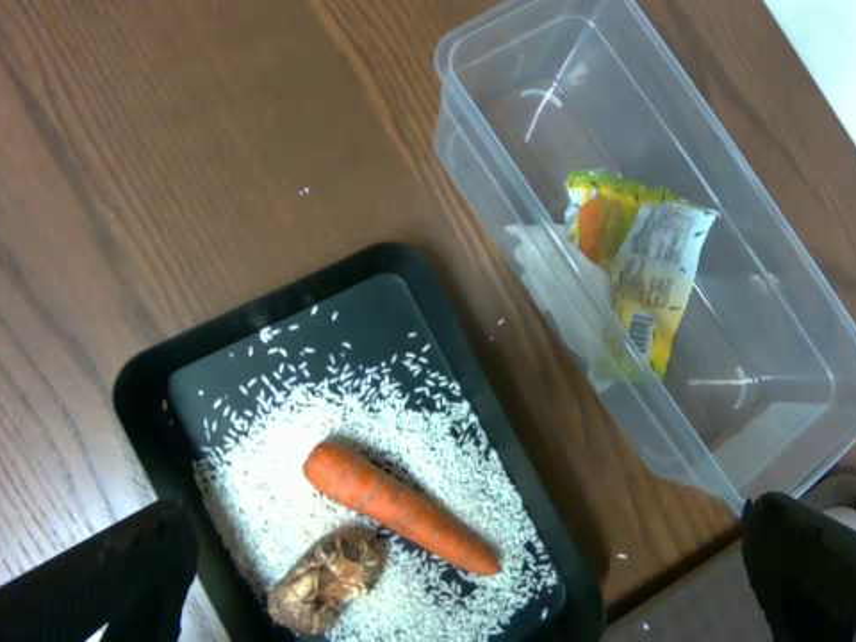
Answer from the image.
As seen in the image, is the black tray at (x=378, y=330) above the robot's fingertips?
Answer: Yes.
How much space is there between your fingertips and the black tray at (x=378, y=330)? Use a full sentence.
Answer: From the end effector fingertips to the black tray at (x=378, y=330) it is 288 millimetres.
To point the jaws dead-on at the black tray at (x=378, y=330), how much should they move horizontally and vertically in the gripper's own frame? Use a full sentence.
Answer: Aligning the claw with the black tray at (x=378, y=330) in gripper coordinates takes 59 millimetres left and 99 millimetres down.
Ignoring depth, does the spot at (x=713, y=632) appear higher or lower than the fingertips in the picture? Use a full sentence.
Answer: In the picture, the spot at (x=713, y=632) appears lower than the fingertips.
